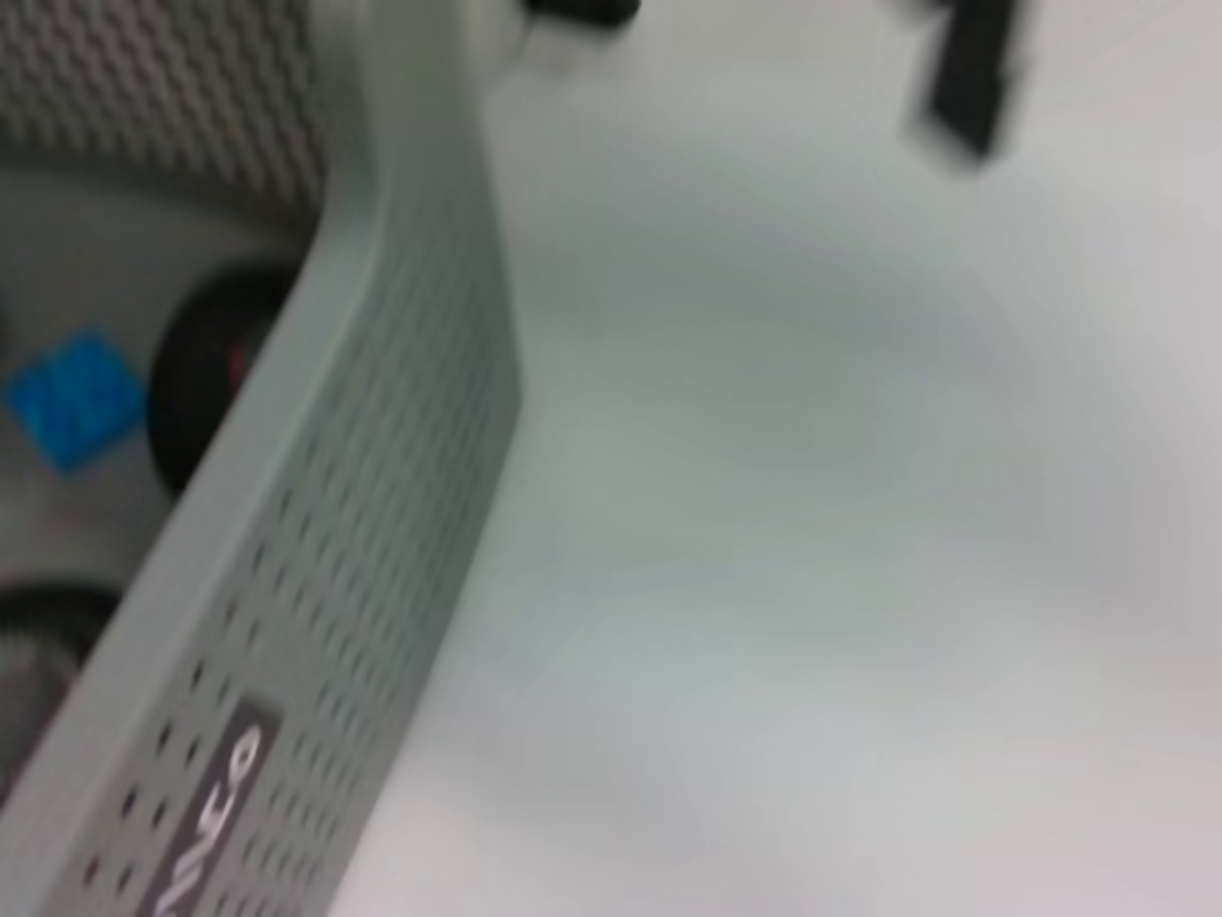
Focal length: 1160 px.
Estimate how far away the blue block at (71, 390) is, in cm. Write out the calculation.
True size: about 3.2 cm
Edges: (47, 355), (108, 445)
Size in the image = sqrt((108 - 47)^2 + (445 - 355)^2) = 109 px
Distance from the camera = focal length * true size / size in the image = 1160 * 3.2 / 109 = 34.1 cm
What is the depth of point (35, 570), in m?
0.322
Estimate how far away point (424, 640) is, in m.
0.278
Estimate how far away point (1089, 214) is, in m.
0.361
